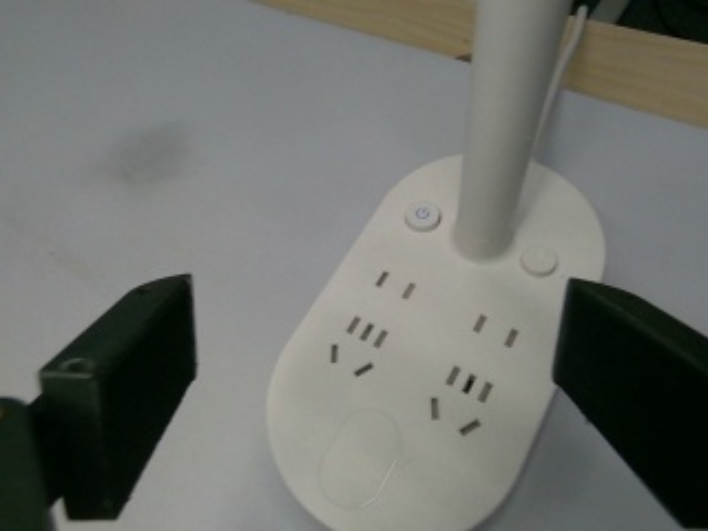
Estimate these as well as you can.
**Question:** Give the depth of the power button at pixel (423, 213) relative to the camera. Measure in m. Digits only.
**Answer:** 0.220

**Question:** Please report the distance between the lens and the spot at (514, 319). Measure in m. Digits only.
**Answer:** 0.192

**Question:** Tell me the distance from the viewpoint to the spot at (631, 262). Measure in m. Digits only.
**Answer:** 0.230

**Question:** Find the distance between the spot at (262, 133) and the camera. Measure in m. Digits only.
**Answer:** 0.306

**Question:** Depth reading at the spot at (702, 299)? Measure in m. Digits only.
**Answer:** 0.217

